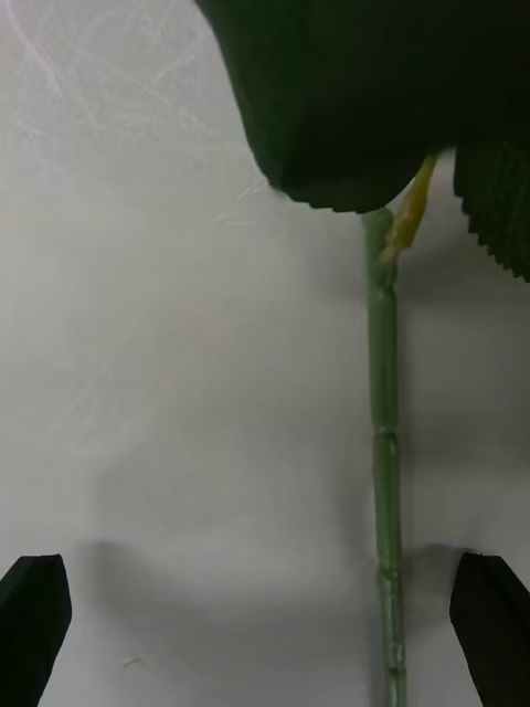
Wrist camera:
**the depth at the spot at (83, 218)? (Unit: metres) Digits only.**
0.095

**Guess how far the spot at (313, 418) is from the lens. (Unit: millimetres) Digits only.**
100

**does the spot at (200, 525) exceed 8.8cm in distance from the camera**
yes

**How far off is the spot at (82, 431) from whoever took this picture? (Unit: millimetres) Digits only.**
108

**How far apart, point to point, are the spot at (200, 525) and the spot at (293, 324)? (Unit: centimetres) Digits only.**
5.7

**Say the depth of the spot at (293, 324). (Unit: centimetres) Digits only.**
9.5

